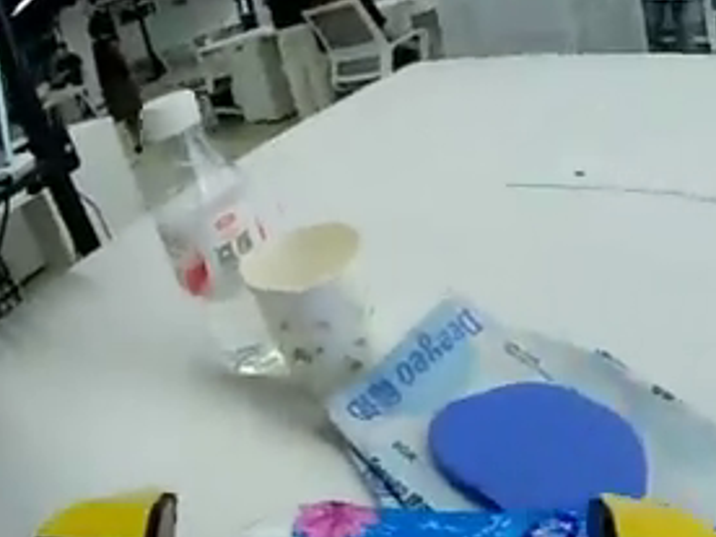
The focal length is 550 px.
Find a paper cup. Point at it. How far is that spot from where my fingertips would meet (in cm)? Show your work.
Where the fingertips would meet: at (420, 485), depth ≈ 12.8 cm
Paper cup: at (278, 268), depth ≈ 30.7 cm
Ahead = object depth - fingertip depth = 30.7 - 12.8 = 17.9 cm
Right of the fingertips ≈ -6.6 cm
Down from the fingertips ≈ -5.2 cm
Total distance = √(ahead² + right² + down²) = √(17.9² + (-6.6)² + (-5.2)²) = 19.8 cm
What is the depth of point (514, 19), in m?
1.064
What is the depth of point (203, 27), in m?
4.742
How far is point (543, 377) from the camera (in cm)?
26.4
